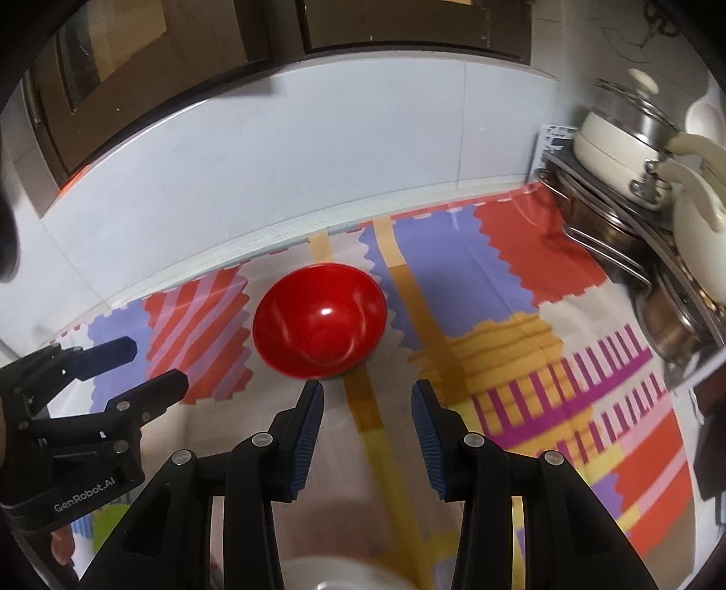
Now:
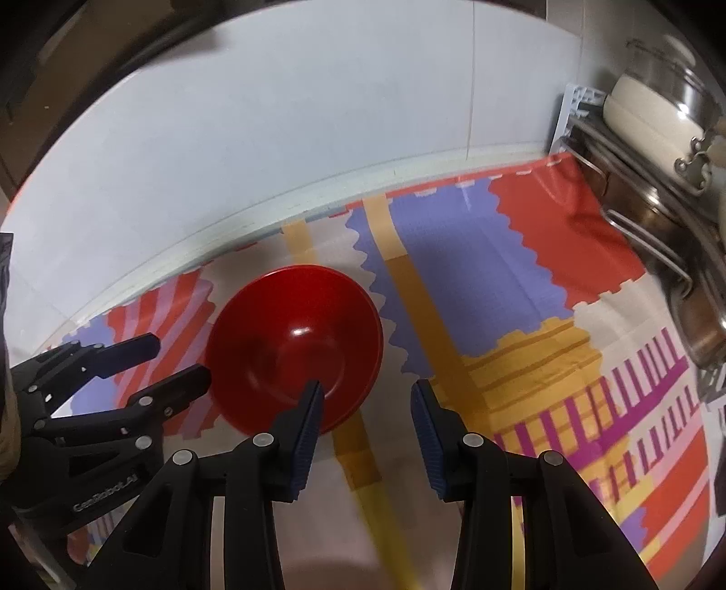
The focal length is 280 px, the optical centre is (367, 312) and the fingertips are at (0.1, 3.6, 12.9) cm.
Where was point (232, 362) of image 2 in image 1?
[272, 331]
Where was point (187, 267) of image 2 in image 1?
[227, 264]
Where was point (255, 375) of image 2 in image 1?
[287, 343]
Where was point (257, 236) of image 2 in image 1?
[289, 243]
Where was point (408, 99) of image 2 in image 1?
[411, 143]
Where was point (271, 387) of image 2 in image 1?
[300, 352]
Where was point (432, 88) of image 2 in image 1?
[429, 134]
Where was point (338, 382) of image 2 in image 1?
[350, 350]
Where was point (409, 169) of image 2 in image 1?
[409, 197]
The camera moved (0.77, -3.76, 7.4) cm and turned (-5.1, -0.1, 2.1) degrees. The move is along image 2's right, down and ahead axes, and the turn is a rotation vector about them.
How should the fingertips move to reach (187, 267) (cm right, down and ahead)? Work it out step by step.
Same point in image 1: (227, 264)
Lens distortion: too large to triangulate
Depth ~ 25.7 cm
Right of the camera ~ -19.6 cm
Down from the camera ~ -4.8 cm
Offset = (right, down, depth) - fingertips = (-19.6, -4.8, 25.7) - (0.1, 3.6, 12.9) = (-19.7, -8.4, 12.8) cm
Is that point where the fingertips would close? no
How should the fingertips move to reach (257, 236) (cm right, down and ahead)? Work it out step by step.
Same point in image 1: (289, 243)
Lens distortion: too large to triangulate
Depth ~ 26.4 cm
Right of the camera ~ -11.3 cm
Down from the camera ~ -7.8 cm
Offset = (right, down, depth) - fingertips = (-11.3, -7.8, 26.4) - (0.1, 3.6, 12.9) = (-11.4, -11.4, 13.5) cm
Is that point where the fingertips would close? no
